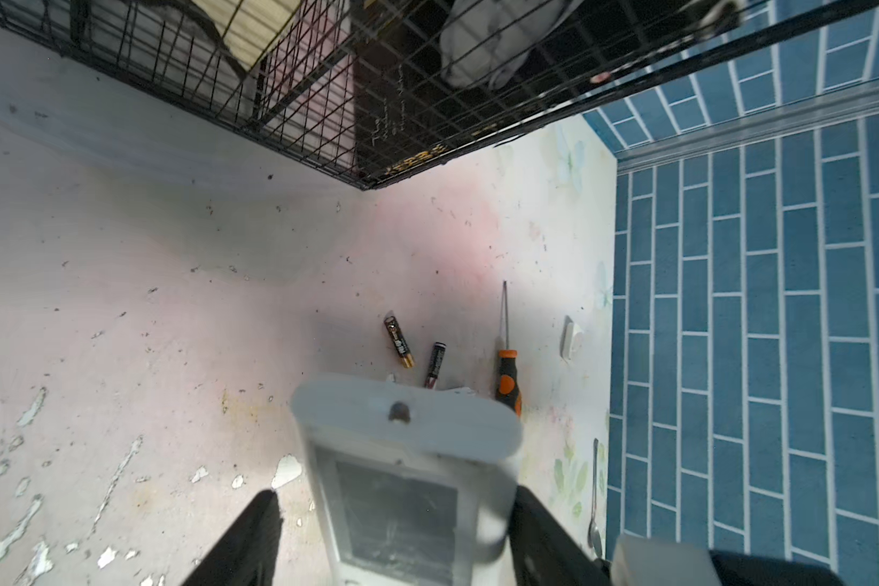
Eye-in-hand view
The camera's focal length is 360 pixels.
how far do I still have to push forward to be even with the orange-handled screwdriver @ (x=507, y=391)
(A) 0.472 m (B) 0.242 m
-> (B)
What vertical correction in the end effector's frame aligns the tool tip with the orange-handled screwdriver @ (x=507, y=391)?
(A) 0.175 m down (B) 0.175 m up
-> (A)
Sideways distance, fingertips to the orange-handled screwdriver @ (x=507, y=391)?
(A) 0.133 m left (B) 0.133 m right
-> (B)
